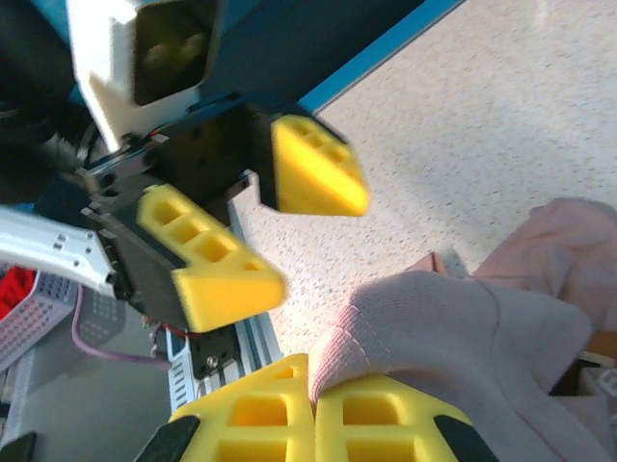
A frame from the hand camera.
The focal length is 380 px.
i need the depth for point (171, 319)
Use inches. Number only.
5.9

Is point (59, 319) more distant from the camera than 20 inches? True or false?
true

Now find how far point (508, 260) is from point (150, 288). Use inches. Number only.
12.8

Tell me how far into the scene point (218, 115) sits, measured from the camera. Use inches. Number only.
7.2

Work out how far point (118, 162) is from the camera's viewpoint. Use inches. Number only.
6.3

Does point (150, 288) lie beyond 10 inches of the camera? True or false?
false

